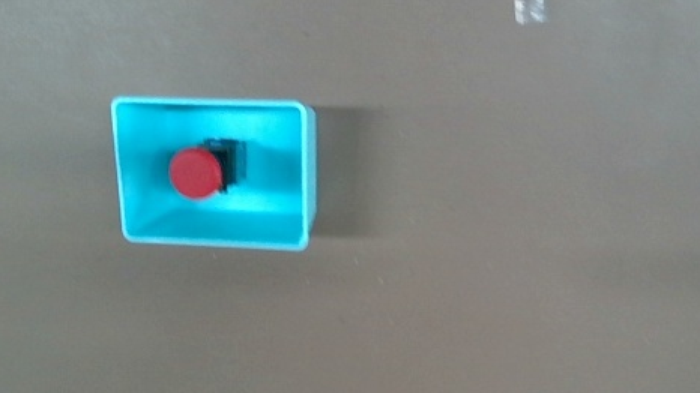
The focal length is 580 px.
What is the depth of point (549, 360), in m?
0.52
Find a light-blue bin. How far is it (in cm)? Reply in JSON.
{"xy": [266, 212], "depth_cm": 50.1}
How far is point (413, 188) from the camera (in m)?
0.49
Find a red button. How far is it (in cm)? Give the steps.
Pixel: (196, 171)
Edge pixels: (190, 147), (201, 199)
Apparent size = sqrt((201 - 190)^2 + (199 - 147)^2) = 53 px
Actual size: about 3.8 cm
Depth = focal length * actual size / apparent size = 580 * 3.8 / 53 = 41.6 cm
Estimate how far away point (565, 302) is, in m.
0.50
